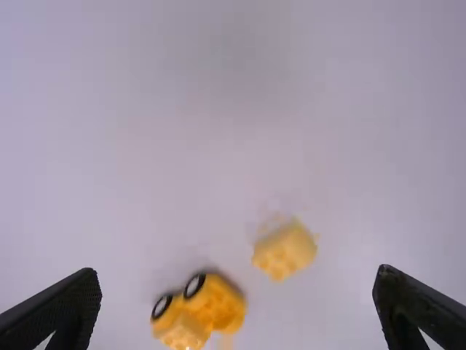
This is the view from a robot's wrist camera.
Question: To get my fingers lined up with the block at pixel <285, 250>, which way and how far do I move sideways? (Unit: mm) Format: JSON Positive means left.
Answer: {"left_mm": -42}

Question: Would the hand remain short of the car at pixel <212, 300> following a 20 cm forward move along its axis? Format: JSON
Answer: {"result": false}

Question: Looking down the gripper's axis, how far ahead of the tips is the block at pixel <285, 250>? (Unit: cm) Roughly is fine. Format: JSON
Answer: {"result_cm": 12}

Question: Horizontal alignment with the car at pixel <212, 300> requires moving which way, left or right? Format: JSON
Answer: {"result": "left"}

